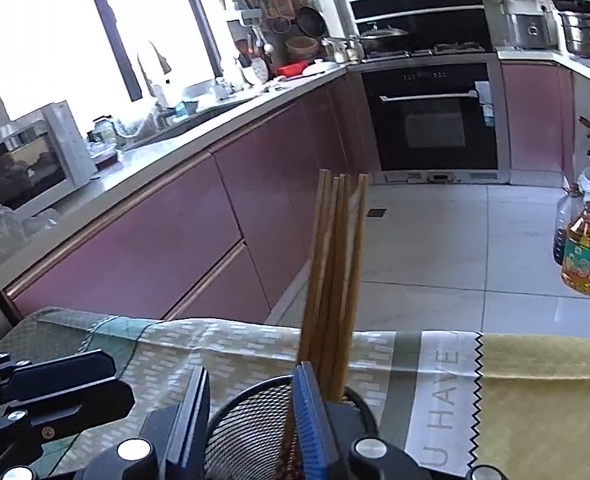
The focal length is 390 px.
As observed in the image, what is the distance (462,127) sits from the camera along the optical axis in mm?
1996

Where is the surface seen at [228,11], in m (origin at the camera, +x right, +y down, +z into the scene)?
(-0.344, -1.358, 1.979)

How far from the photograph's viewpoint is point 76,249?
711 mm

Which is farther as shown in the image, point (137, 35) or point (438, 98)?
point (438, 98)

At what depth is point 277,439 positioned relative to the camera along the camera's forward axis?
0.190 m

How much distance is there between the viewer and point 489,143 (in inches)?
77.35

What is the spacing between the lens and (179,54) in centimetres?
192.7

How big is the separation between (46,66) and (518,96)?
7.336ft

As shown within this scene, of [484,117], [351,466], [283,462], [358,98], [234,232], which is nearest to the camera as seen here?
[351,466]

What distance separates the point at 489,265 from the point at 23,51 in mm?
2048

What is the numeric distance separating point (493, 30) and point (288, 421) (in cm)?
258.3

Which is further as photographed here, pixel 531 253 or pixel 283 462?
pixel 531 253

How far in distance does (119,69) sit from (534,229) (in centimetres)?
206.9

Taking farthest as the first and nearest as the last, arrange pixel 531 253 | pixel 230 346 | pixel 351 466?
pixel 531 253 → pixel 230 346 → pixel 351 466

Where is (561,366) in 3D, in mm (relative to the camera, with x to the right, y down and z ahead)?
(212, 89, 238)

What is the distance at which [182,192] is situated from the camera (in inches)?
39.41

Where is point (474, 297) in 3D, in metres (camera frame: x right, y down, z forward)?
(0.683, 0.198, 1.346)

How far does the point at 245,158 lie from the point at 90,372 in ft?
3.810

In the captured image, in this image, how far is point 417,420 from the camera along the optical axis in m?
0.245

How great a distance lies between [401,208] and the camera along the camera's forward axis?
209.4cm

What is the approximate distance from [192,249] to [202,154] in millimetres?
279

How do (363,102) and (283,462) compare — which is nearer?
(283,462)

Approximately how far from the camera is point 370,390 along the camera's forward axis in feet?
0.911
